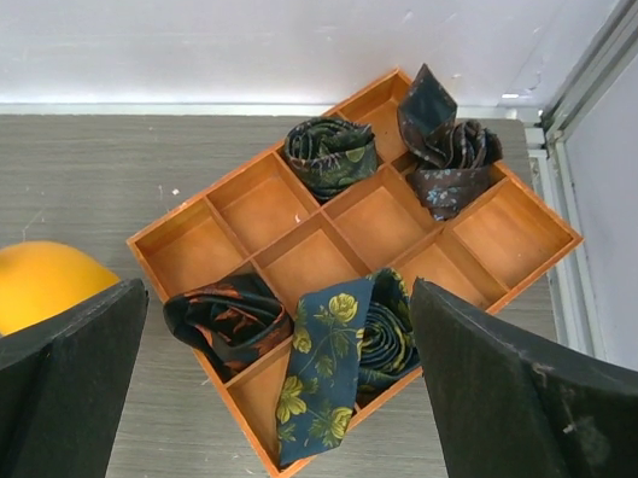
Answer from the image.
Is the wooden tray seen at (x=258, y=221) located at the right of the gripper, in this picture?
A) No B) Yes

A)

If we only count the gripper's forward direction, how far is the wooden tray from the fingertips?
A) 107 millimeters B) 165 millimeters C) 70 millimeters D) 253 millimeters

D)

